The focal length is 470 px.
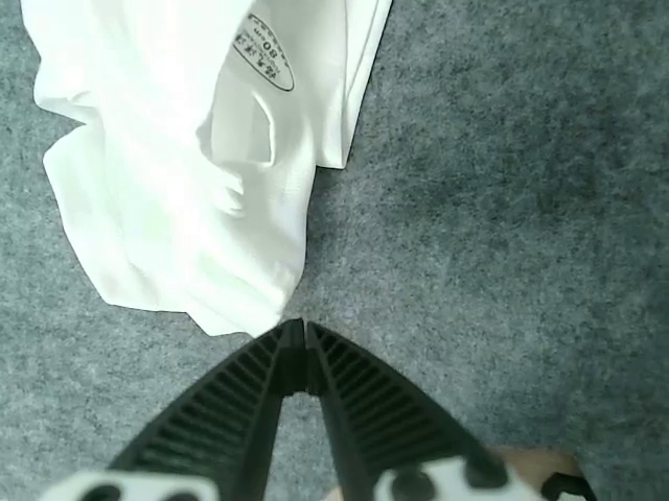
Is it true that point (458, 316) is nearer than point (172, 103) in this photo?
No

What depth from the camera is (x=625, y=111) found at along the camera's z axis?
0.18m

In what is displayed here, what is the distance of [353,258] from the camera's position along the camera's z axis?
200 mm

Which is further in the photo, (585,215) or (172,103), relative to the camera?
(585,215)

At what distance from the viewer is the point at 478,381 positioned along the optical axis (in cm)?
20.1

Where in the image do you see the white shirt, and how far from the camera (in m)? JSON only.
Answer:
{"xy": [178, 167], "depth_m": 0.142}

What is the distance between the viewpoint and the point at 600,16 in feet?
0.57

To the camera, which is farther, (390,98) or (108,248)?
(390,98)

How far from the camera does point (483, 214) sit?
0.626 ft

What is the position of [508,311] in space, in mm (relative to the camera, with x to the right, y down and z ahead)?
(73, 25, 196)

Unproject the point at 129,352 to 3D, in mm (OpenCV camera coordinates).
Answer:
(-95, 47, 221)

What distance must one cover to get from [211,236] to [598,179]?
0.486 feet

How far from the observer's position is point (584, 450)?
20.4cm

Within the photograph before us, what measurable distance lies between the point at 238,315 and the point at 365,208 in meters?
0.07

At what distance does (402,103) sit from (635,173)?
0.09 m

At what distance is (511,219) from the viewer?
0.624 feet

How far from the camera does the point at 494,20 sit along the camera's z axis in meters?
0.18

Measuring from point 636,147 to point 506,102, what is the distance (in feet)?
0.17
